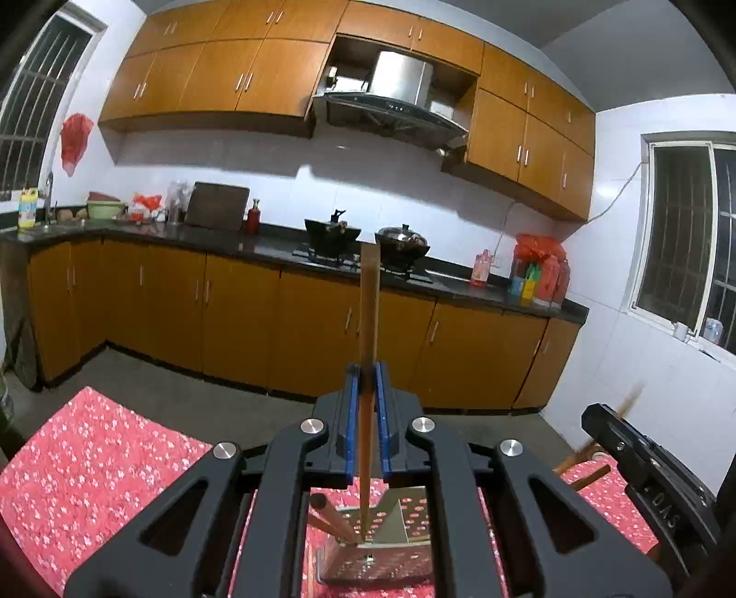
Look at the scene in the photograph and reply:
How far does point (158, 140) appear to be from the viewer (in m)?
1.42

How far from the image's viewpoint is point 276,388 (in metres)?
1.41

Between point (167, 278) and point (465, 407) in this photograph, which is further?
point (465, 407)

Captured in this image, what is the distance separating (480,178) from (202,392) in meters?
2.11

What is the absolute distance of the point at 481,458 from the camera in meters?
0.07

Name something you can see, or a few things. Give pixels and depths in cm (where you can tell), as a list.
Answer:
- red floral tablecloth (92, 460)
- stove (420, 278)
- perforated metal utensil holder (382, 552)
- kitchen counter (258, 244)
- wooden chopstick (369, 313): 10.4 cm

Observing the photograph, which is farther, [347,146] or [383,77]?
[347,146]

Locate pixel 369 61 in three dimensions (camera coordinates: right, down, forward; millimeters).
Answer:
(12, -1549, 1372)

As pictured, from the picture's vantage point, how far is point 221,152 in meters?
1.54

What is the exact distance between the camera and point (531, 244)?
5.921 ft

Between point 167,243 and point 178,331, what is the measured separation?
0.46 metres

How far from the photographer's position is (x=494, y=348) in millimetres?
1495

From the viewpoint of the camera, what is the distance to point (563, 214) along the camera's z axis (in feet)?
5.60

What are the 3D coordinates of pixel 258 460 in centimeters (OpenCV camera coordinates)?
(-3.1, 4.6, 6.7)

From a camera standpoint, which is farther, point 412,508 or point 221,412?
point 221,412

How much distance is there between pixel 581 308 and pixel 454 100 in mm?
1742

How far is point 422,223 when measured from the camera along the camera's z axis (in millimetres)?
1829

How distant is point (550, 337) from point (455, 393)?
725mm
